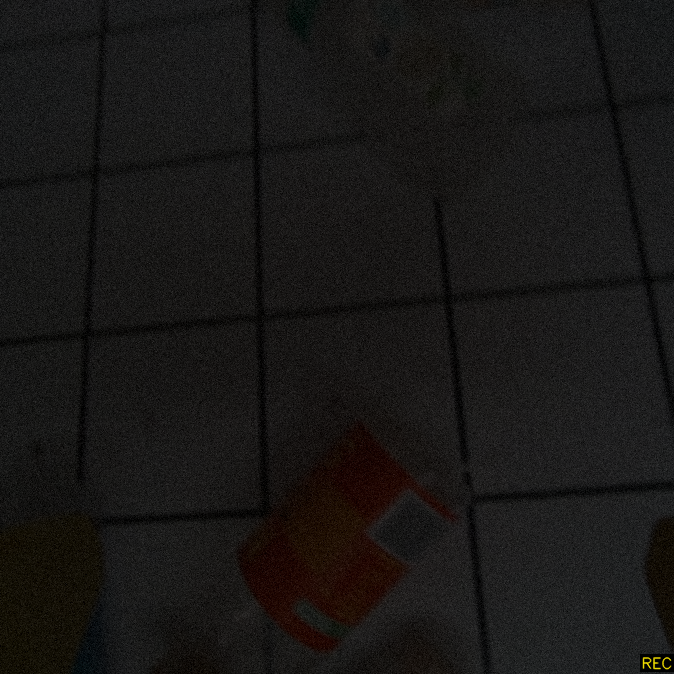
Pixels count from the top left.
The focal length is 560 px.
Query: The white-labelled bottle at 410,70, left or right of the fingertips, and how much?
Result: 18 mm right.
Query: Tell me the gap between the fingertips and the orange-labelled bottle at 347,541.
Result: 122 mm.
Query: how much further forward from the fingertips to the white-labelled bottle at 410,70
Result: 212 mm.
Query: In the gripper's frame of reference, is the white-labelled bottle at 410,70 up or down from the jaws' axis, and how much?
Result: 70 mm up.
